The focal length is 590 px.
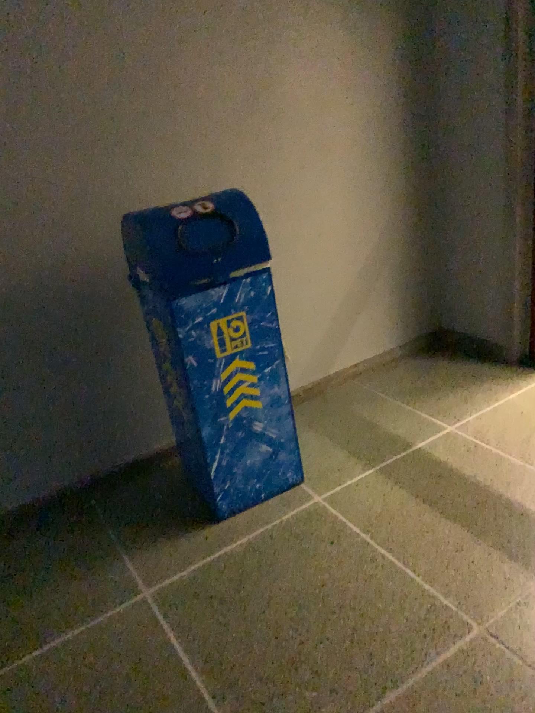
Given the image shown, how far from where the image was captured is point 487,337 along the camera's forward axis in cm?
293

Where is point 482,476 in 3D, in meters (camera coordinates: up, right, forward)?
(-0.46, 0.78, 2.14)

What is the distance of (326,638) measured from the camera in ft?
5.30

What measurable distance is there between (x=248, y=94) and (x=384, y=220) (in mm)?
909

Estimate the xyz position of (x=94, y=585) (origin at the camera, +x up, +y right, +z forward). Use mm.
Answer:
(-768, -558, 1931)

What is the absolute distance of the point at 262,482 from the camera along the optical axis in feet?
7.09

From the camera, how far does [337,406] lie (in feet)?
9.04

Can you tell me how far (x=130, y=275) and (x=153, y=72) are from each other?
2.54ft

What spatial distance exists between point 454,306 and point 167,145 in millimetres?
1704

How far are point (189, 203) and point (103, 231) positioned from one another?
1.65ft

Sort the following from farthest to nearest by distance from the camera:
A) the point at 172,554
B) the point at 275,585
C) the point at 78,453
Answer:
1. the point at 78,453
2. the point at 172,554
3. the point at 275,585

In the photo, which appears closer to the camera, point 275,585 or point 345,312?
point 275,585

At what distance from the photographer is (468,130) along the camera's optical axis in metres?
2.64

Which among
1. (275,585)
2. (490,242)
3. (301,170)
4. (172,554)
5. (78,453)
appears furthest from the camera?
(490,242)

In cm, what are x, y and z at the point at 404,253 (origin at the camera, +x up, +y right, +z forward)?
(48, 69, 297)

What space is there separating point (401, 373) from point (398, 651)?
1616mm

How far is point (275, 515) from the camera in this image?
212cm

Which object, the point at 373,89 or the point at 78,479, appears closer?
the point at 78,479

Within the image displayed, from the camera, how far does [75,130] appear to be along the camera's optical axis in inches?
79.8

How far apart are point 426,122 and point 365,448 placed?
155 cm

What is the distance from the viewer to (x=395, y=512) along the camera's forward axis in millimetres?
2041

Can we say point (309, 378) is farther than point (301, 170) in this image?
Yes

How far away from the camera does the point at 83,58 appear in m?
1.98
